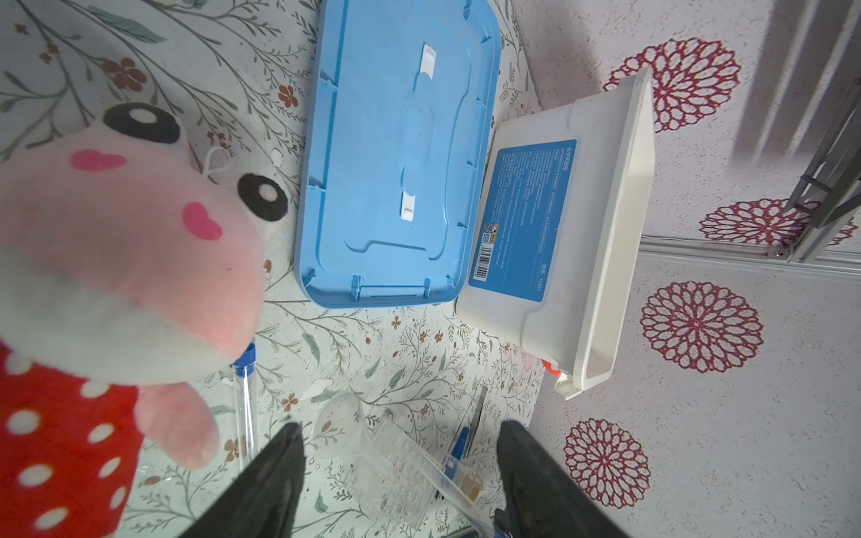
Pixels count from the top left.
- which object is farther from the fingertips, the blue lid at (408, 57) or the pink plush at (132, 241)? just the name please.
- The blue lid.
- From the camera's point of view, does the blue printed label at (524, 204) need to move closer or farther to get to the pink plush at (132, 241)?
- Closer.
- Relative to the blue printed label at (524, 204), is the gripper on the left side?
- Yes.
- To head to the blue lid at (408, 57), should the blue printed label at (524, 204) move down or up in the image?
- Up.
